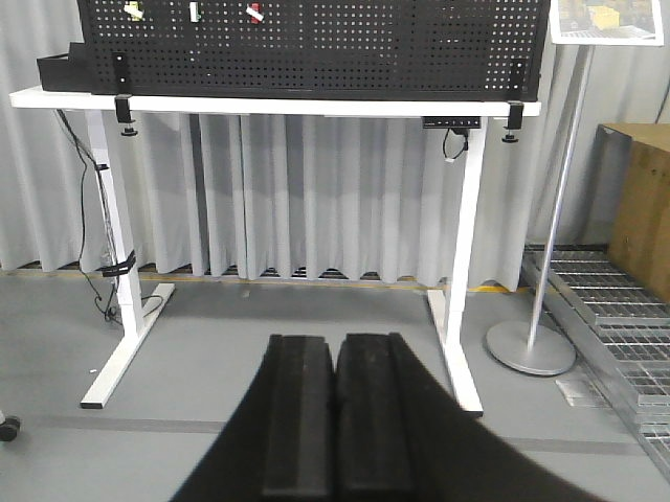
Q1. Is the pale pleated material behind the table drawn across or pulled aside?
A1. It is drawn across, hanging in folds behind the table.

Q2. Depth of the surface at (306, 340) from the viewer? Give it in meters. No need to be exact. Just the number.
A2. 0.1

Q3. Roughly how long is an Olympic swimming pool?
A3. 50 metres

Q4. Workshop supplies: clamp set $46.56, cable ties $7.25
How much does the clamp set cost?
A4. The clamp set costs $46.56.

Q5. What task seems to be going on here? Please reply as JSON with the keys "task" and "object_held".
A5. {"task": "no clear task under way; the camera is facing a table with a dark perforated panel", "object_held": null}

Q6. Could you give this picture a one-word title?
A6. Workstation

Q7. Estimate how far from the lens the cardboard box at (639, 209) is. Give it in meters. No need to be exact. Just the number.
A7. 1.8

